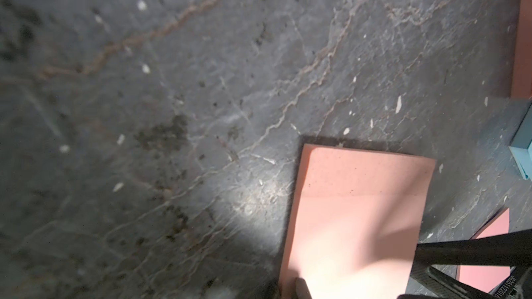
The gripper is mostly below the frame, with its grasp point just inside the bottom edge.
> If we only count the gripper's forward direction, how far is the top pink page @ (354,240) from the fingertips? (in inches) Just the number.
0.6
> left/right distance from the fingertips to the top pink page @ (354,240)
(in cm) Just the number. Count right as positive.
+3.1
